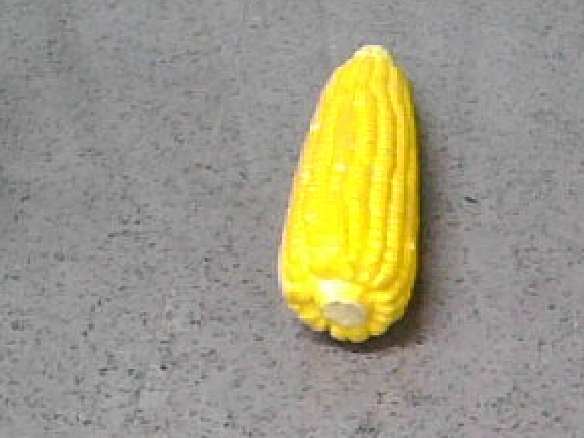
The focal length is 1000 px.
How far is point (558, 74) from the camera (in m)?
0.515
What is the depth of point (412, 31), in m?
0.544
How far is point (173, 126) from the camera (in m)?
0.485
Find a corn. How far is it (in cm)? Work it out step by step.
Position in the image: (347, 260)
Edges: (294, 181), (415, 203)
Apparent size = √((415 − 294)² + (203 − 181)²) = 123 px
True size ≈ 4.8 cm
Distance = focal length × true size / apparent size = 1000 × 4.8 / 123 = 39.0 cm
